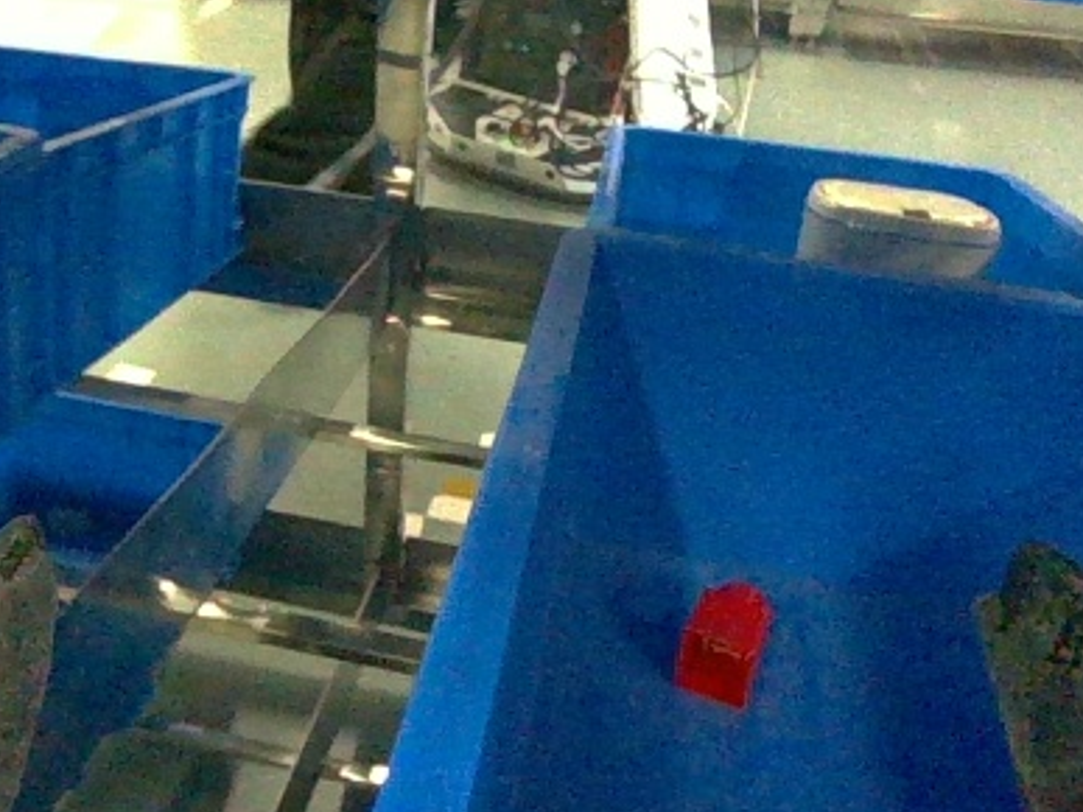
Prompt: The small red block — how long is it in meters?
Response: 0.057 metres.

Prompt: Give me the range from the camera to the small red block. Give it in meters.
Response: 0.482 metres.

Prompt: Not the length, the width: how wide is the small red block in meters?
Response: 0.034 metres.

